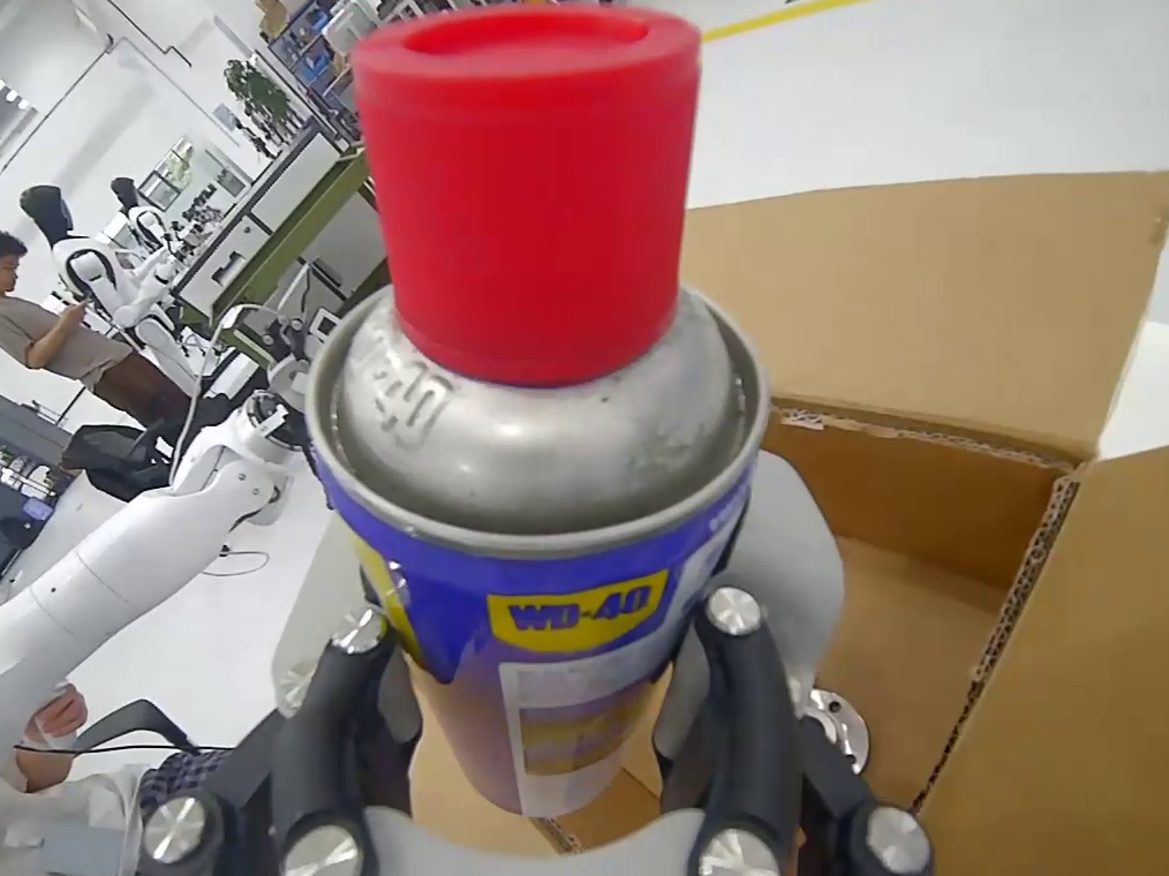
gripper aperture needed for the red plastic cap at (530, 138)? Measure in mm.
My estimate is 31 mm.
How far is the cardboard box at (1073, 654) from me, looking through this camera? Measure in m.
It's roughly 0.160 m from the lens.
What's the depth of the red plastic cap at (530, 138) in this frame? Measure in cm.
Around 4.5 cm.
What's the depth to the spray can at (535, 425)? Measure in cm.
Its depth is about 6.2 cm.
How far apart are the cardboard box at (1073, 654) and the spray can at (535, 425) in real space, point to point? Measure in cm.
About 20.0 cm.
